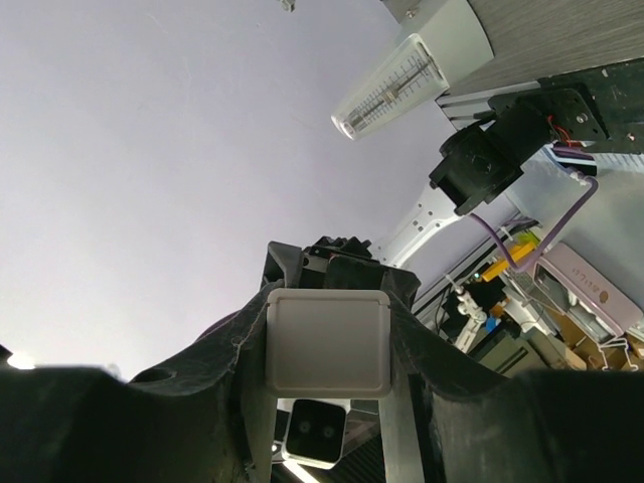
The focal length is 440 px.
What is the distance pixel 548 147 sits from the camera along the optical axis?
1.885 feet

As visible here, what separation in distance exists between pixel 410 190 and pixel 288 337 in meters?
0.763

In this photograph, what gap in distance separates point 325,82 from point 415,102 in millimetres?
278

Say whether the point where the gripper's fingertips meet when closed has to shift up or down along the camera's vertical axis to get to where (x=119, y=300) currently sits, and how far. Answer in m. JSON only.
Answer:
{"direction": "down", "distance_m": 0.095}

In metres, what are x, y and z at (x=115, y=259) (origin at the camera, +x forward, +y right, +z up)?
(0.822, -0.384, -0.033)

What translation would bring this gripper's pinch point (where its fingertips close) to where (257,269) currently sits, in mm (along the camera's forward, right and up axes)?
(710, -130, -37)

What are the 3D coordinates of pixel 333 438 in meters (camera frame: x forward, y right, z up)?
(0.312, 0.008, -0.142)

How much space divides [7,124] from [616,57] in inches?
34.11

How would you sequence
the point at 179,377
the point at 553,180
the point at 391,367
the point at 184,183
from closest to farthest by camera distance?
1. the point at 179,377
2. the point at 391,367
3. the point at 553,180
4. the point at 184,183

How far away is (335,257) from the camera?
291mm

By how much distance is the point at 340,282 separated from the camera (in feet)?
0.960

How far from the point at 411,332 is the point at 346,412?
9.45 inches

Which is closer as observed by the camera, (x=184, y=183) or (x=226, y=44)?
(x=226, y=44)

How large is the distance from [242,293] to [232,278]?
0.037 metres

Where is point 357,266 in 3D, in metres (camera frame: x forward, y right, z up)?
(0.289, 0.024, -0.016)

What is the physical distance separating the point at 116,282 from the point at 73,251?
0.300 feet

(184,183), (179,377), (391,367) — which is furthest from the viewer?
(184,183)

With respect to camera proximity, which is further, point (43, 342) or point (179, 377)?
point (43, 342)

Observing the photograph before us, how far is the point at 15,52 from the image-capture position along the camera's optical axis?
0.717 meters

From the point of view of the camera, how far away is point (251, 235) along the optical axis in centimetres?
84.1

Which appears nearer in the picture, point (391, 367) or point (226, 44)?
point (391, 367)

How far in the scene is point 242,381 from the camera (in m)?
0.093

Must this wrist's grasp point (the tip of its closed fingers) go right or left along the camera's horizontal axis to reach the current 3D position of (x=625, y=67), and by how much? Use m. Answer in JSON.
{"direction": "right", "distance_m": 0.256}

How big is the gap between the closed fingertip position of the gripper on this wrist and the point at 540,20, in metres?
0.402

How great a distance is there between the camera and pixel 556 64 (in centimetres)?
43.5

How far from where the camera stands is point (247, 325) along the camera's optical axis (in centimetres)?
11.5

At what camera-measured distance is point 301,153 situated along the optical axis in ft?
2.652
